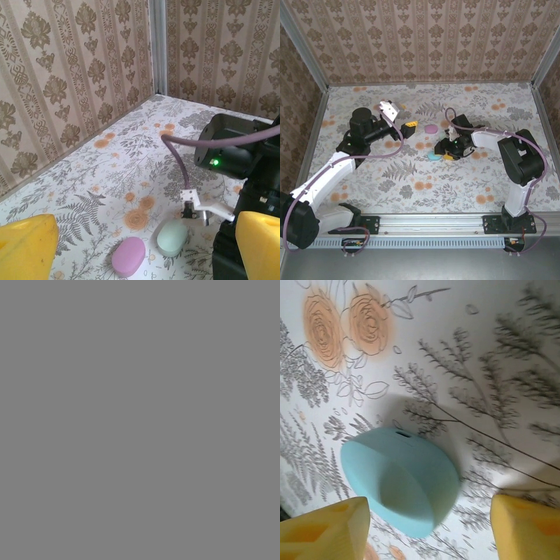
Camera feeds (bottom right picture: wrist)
Query: Using the camera on my hand, how far up or down is the teal case seen at 400,487 from where I point? Round it. Don't use digits.
Result: up by one centimetre
Query: Please report the distance between the lens and the teal case seen at 400,487. Round it. Don't use digits.
Result: nine centimetres
Query: Does the teal case seen at 400,487 lie left or right of the jaws?
Result: left
